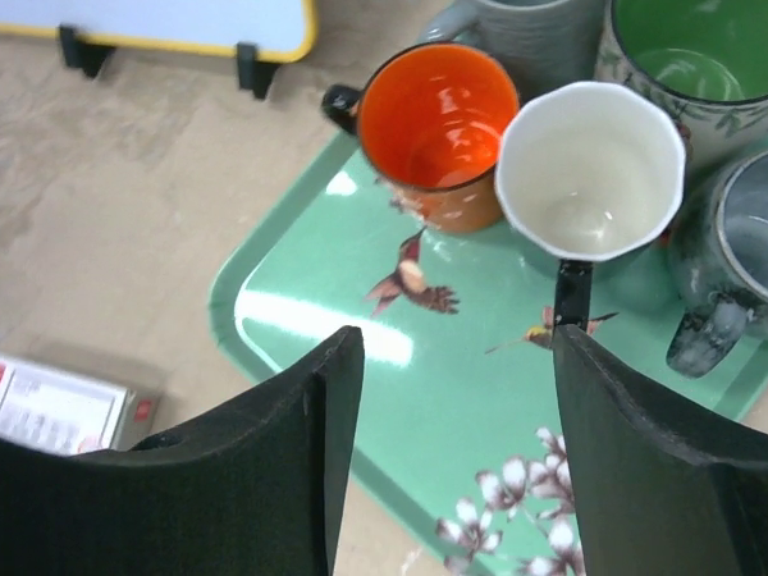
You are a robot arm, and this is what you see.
the orange mug at [429, 114] L/R of the gripper:
left
the small box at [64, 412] L/R of the gripper:
left
the white ceramic mug at [592, 146] L/R of the gripper:
right
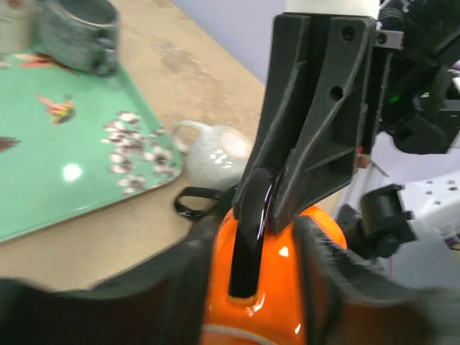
the pale speckled mug at [218, 152] L/R of the gripper:
left
